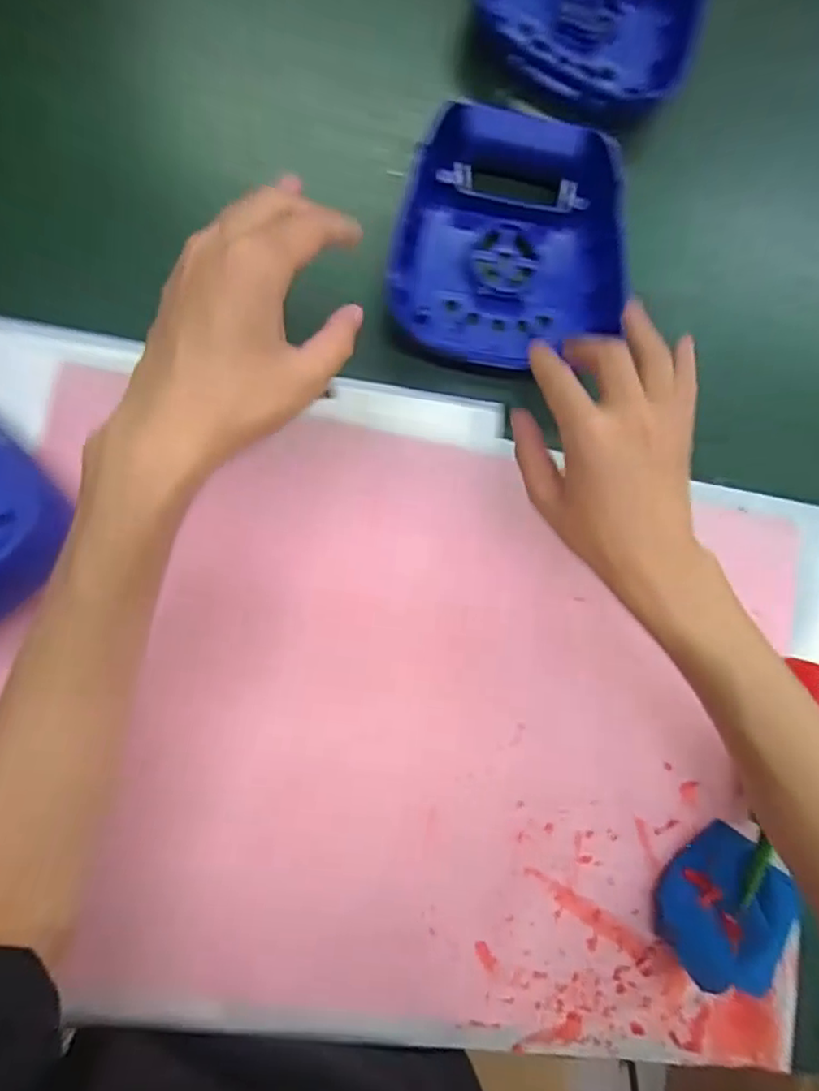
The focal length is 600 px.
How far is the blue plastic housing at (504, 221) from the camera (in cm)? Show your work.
Opposite edges: (504, 108), (504, 371)
Real span ≈ 19.0 cm
Apparent span = 371 - 108 = 263 px
Depth = focal length · real span / apparent span = 600 · 19.0 / 263 = 43.3 cm
